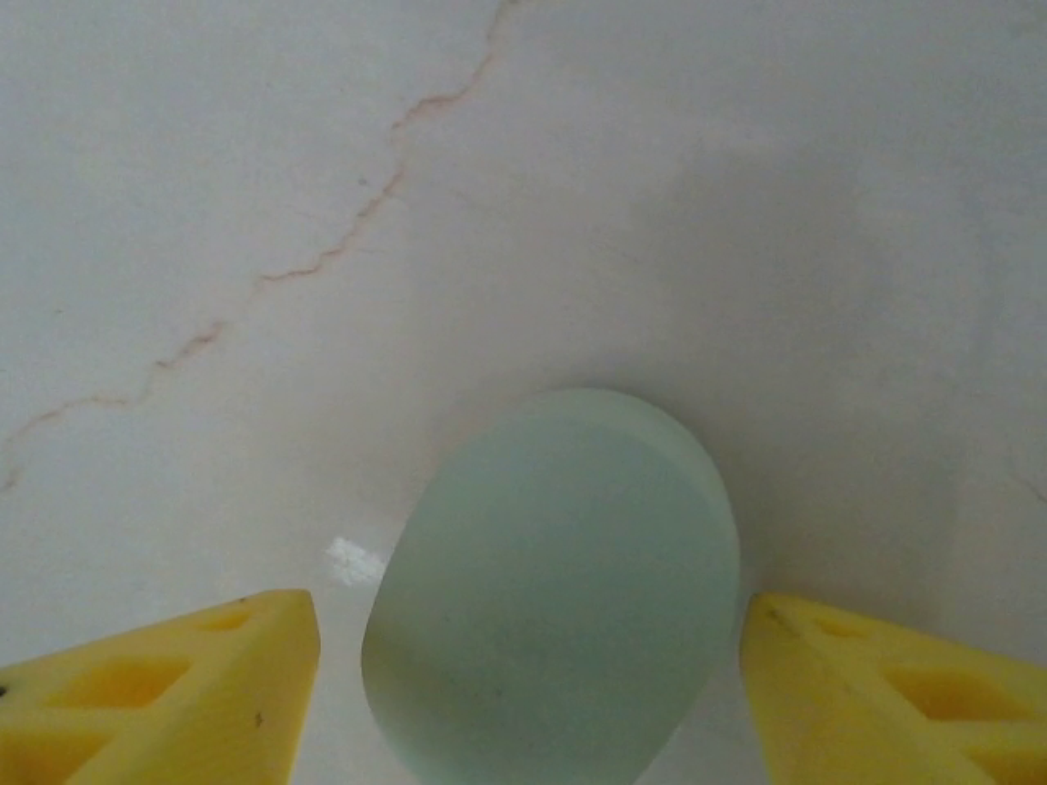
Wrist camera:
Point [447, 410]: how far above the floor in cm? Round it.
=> Measured up from the floor, point [447, 410] is at 0 cm.
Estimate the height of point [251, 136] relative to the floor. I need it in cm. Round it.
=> Point [251, 136] is 0 cm above the floor.
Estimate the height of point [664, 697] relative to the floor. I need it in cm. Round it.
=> Relative to the floor, the height of point [664, 697] is 2 cm.
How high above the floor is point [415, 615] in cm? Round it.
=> Measured up from the floor, point [415, 615] is at 2 cm.
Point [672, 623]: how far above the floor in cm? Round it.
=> Measured up from the floor, point [672, 623] is at 2 cm.
